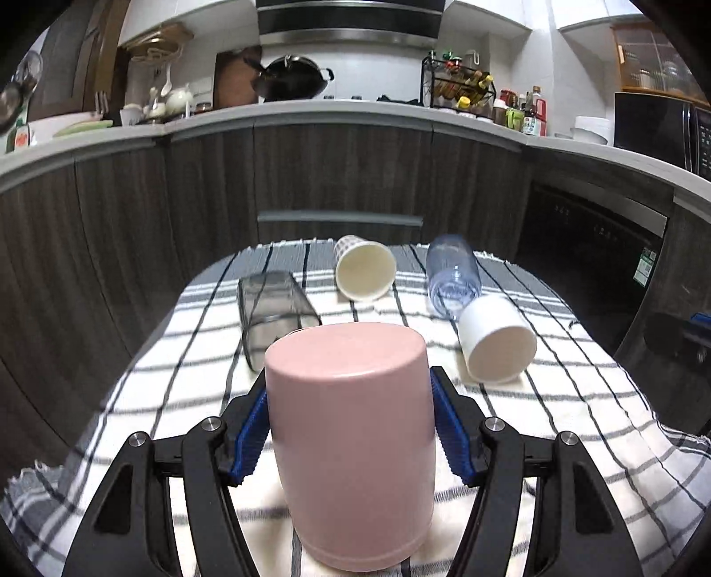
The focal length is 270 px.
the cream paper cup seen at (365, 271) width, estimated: 0.075 m
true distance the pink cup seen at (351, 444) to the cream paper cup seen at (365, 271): 0.262 m
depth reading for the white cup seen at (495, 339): 0.199 m
